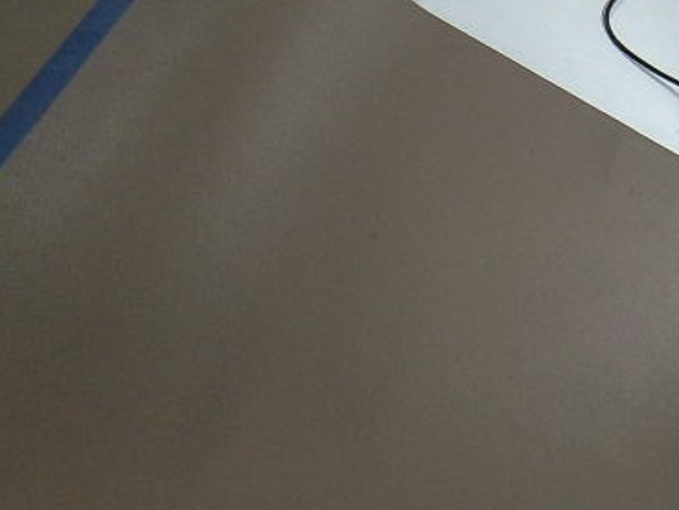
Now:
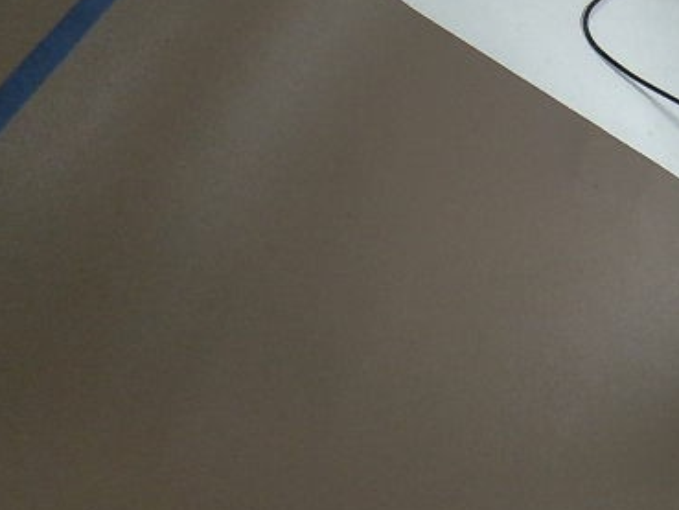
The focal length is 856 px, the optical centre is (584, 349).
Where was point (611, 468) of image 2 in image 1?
[663, 491]
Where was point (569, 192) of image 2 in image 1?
[603, 198]
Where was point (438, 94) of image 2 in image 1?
[461, 102]
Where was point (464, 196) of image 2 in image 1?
[493, 208]
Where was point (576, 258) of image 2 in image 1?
[614, 268]
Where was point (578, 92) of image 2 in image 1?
[603, 92]
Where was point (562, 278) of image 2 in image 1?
[600, 291]
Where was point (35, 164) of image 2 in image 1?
[41, 198]
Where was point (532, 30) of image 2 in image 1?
[552, 30]
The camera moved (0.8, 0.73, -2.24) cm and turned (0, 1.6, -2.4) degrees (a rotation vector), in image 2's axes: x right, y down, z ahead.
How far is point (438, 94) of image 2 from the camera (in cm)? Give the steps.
In image 1: (461, 102)
Lens distortion: small
Without the rotation = (461, 102) rotated by (0, -1.6, 2.4) degrees = (447, 95)
Parallax in x = 447 - 438 = 9 px, too small to triangulate
Estimated depth ≈ 39.0 cm
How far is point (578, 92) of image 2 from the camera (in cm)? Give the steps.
In image 1: (603, 92)
Lens distortion: small
Without the rotation = (603, 92) rotated by (0, -1.6, 2.4) degrees = (590, 93)
Parallax in x = 590 - 578 = 12 px
Pixels from centre = 590 - 584 = 6 px
Depth = (focal length * move right - pixels from centre * move ahead) / parallax = (856 * 0.8 - 6 * (-2.24)) / 12 = (684.8 - (-13.44)) / 12 = 698.24 / 12 = 58.2 cm
